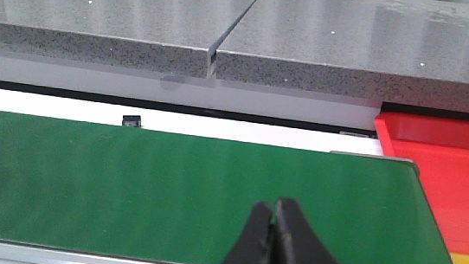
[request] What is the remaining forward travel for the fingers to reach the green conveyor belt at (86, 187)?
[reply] ~16.8 centimeters.
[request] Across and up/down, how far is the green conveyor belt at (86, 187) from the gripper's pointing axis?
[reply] Left by 13.6 centimeters and down by 8.2 centimeters.
